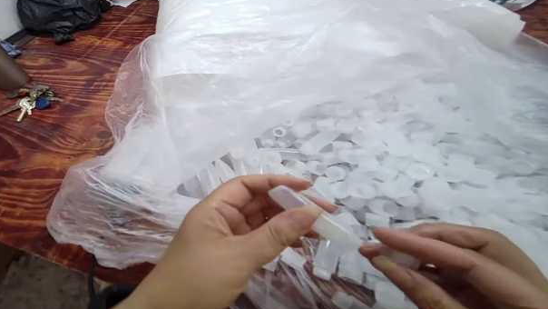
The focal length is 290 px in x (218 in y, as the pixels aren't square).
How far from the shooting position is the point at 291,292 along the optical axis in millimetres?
305

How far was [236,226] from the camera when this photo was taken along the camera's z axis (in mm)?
223

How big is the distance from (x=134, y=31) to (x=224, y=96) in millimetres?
476

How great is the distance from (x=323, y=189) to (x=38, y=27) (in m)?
0.75

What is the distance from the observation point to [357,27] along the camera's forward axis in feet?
1.11

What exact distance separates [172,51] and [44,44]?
19.17 inches

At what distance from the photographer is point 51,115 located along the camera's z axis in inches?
15.27

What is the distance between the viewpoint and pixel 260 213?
0.810ft

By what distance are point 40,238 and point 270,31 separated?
1.374ft

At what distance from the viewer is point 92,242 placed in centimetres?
26.9

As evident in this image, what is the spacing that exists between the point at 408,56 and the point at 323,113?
125 millimetres

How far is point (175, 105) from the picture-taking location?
1.011 feet

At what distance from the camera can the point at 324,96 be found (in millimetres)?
330

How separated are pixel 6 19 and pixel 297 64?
0.71 meters

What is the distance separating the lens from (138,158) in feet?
0.87

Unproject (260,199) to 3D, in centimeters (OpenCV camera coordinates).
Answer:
(-1.2, 4.4, 23.7)

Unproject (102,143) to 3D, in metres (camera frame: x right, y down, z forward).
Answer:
(-0.241, -0.014, 0.372)

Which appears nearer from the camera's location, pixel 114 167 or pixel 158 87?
pixel 114 167

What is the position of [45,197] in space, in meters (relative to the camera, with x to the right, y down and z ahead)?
(-0.280, 0.079, 0.315)
